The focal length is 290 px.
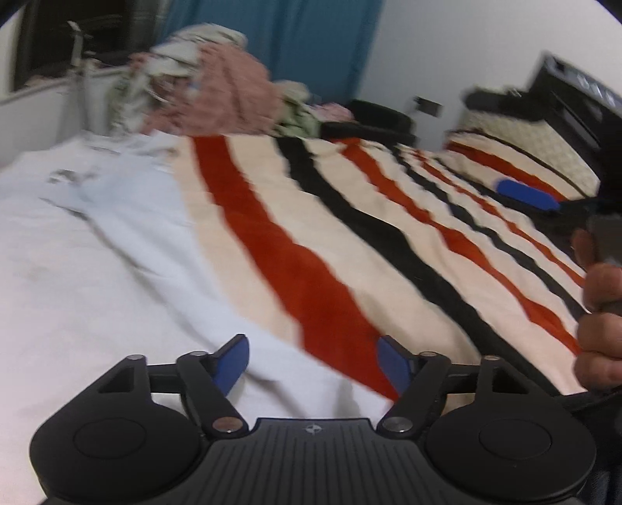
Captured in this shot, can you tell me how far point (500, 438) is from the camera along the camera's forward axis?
0.047m

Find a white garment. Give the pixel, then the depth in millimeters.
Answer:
[97, 249], 262 millimeters

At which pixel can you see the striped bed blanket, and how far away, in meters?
[350, 233], 0.452 meters

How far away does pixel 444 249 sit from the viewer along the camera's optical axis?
1.540 feet

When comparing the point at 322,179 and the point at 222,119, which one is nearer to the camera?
the point at 322,179

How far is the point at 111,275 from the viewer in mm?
243

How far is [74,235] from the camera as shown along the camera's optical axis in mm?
268

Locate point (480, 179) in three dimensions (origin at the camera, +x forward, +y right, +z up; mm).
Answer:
(961, 650, 356)

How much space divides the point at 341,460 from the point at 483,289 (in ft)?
1.421

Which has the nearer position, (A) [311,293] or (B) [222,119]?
(A) [311,293]

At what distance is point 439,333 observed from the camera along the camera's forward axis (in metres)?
0.298

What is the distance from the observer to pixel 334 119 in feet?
4.751

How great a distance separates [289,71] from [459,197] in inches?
56.22

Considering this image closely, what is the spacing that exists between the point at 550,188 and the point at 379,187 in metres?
0.787

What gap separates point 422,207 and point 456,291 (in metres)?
0.302

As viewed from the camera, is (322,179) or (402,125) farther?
(402,125)

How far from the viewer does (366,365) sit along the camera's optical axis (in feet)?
0.822

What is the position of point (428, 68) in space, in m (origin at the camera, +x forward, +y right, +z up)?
(1.343, 0.692, 1.228)

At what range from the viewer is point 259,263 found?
0.329 m
